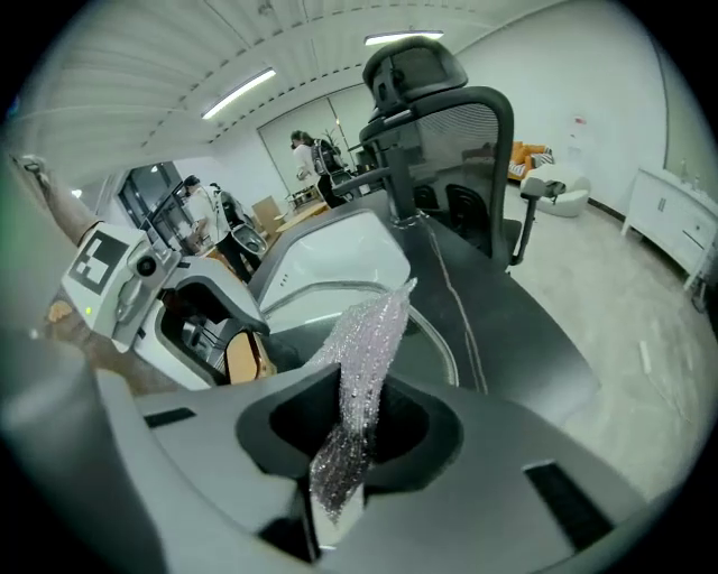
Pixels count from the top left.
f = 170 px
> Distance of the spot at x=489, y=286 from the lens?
about 162 millimetres
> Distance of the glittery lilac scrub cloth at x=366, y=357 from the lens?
about 82 millimetres
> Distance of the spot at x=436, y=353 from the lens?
about 132 millimetres
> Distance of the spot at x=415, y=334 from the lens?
about 155 millimetres
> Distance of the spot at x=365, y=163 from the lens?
about 3307 millimetres
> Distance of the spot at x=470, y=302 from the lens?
about 160 millimetres
